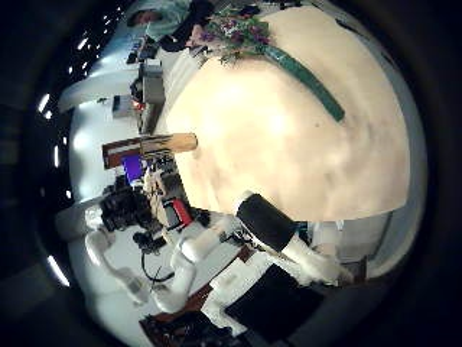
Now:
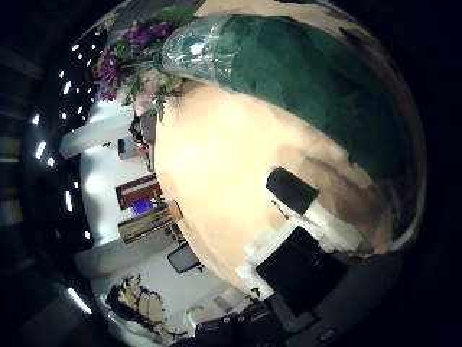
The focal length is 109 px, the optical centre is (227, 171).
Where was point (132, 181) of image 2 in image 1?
[120, 141]
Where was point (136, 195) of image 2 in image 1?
[121, 156]
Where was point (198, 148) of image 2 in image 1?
[245, 85]
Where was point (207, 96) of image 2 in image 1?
[259, 65]
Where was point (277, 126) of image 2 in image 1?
[286, 81]
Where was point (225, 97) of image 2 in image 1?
[269, 68]
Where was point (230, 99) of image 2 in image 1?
[271, 69]
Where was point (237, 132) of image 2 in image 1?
[271, 80]
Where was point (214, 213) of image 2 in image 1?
[243, 122]
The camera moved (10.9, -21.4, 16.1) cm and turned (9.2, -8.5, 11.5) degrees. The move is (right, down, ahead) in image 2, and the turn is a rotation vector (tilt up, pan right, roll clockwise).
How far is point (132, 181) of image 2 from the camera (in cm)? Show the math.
Same point in image 1: (120, 141)
Lens distortion: too large to triangulate
Depth ≈ 318.9 cm
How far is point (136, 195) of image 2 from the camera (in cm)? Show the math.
Same point in image 1: (121, 156)
Lens distortion: too large to triangulate
Depth ≈ 320.1 cm
